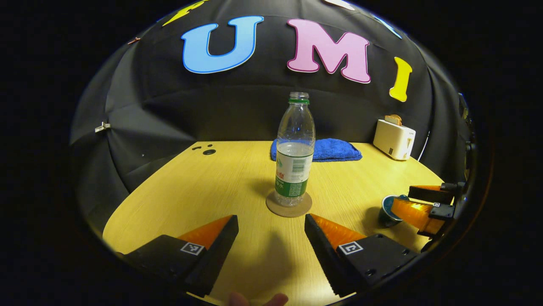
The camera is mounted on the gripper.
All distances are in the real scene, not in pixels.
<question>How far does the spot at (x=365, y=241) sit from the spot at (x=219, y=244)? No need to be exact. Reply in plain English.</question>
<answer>The actual distance between the spot at (x=219, y=244) and the spot at (x=365, y=241) is close to 11 centimetres.</answer>
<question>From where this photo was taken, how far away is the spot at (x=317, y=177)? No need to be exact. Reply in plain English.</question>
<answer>The estimated depth of the spot at (x=317, y=177) from the camera is 34 centimetres.</answer>
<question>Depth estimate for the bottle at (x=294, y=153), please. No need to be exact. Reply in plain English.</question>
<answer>The z-distance from the camera to the bottle at (x=294, y=153) is 20 centimetres.</answer>
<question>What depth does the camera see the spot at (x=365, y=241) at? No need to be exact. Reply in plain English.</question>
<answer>The camera is separated from the spot at (x=365, y=241) by 7 centimetres.</answer>
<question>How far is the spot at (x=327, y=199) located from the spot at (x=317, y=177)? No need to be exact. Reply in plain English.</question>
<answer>The spot at (x=327, y=199) and the spot at (x=317, y=177) are 9 centimetres apart.</answer>
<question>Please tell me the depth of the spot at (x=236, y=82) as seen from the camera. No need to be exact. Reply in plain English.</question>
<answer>The camera's distance to the spot at (x=236, y=82) comes out to 40 centimetres.</answer>
